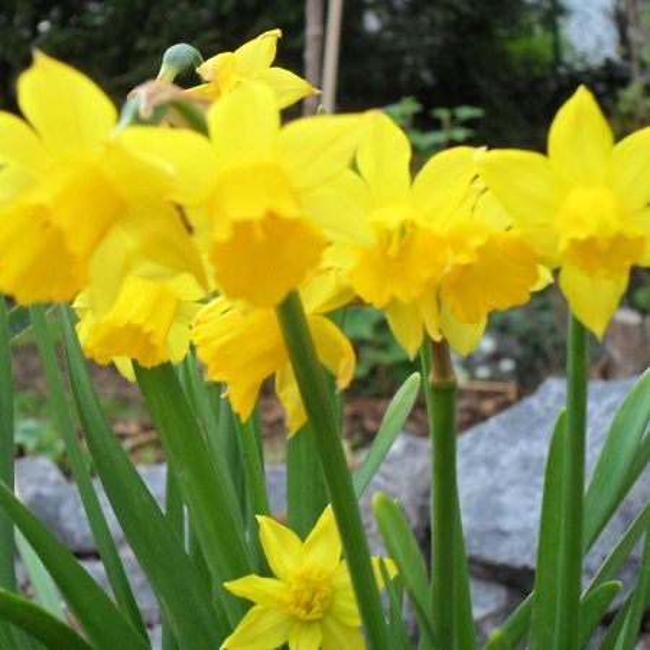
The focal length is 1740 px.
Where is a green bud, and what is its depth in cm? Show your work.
Pixel: (178, 61)
Opposite edges: (158, 75), (197, 49)
Size in pixels = √((197 - 158)² + (75 - 49)²) = 47 px
Actual size ≈ 1.5 cm
Depth = focal length · actual size / size in pixels = 1740 · 1.5 / 47 = 55.5 cm
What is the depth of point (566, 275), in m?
0.474
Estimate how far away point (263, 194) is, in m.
0.428
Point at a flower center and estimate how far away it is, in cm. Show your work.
Pixel: (598, 233)
Opposite edges: (569, 194), (627, 272)
Size in pixels = √((627 - 569)² + (272 - 194)²) = 97 px
Actual size ≈ 2.6 cm
Depth = focal length · actual size / size in pixels = 1740 · 2.6 / 97 = 46.6 cm
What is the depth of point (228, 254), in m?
0.423
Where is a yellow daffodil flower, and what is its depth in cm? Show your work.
Pixel: (259, 189)
Opposite edges: (224, 97), (293, 288)
Size in pixels = √((293 - 224)² + (288 - 97)²) = 203 px
Actual size ≈ 5.1 cm
Depth = focal length · actual size / size in pixels = 1740 · 5.1 / 203 = 43.7 cm
